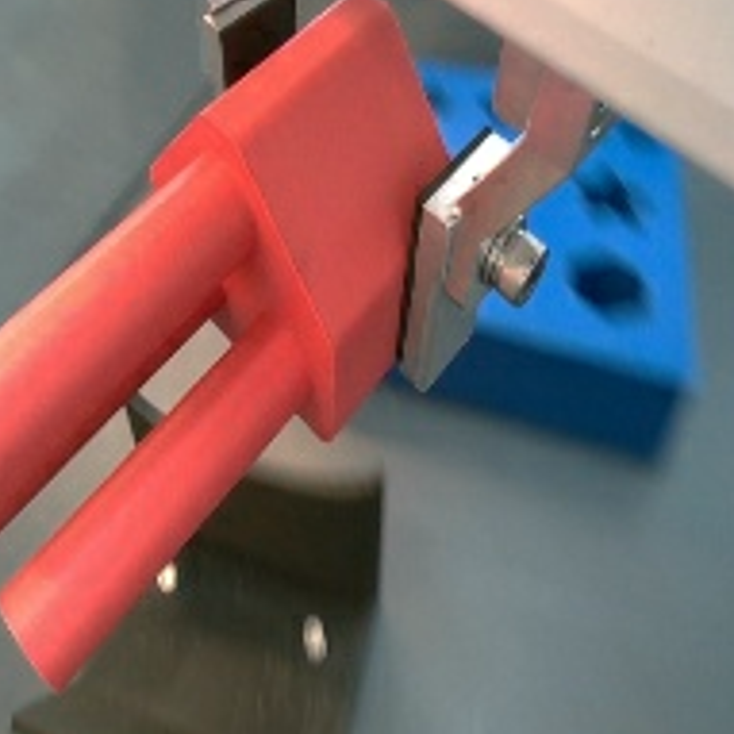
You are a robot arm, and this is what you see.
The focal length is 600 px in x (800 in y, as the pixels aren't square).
In this picture, how far from the camera is the surface at (21,347)? Answer: I'd say 3 in.
In this picture, how far from the camera is the surface at (728,413)? Answer: I'd say 14 in.
In this picture, how far from the camera is the surface at (224,628)? Answer: I'd say 11 in.
